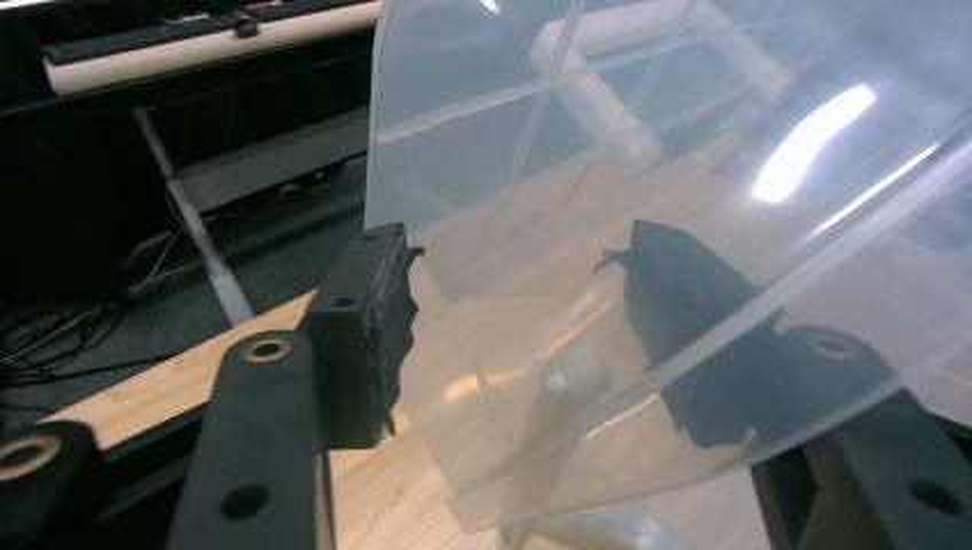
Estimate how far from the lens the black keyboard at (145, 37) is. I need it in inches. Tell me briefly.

About 41.1 inches from the camera.

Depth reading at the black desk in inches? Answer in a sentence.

The depth is 58.6 inches.

